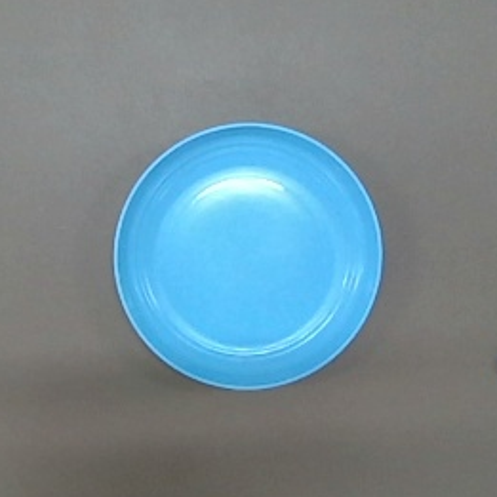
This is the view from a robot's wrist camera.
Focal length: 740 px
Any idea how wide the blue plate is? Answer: I'd say 19.7 cm.
